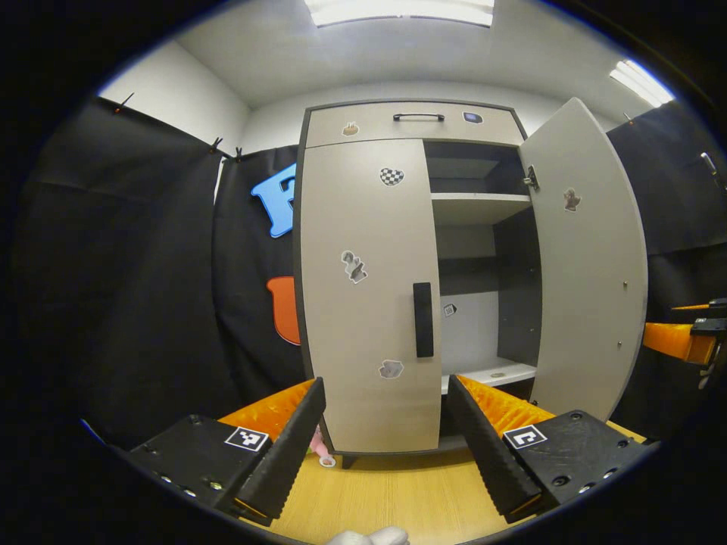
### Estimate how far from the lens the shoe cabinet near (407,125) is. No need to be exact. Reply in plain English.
Estimated at 43 centimetres.

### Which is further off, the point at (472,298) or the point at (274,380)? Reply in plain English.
The point at (274,380) is the more distant one.

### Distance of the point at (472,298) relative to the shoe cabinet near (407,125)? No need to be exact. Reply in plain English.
My estimate is 55 centimetres.

